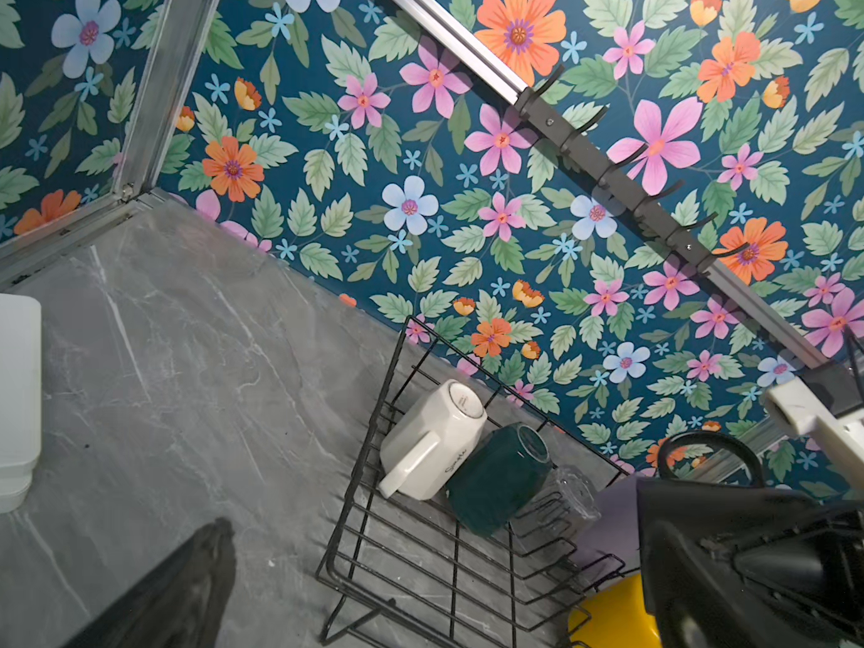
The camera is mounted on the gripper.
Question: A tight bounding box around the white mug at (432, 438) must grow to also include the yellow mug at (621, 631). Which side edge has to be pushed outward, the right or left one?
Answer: Right.

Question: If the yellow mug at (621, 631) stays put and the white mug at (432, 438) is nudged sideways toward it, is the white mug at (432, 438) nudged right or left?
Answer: Right.

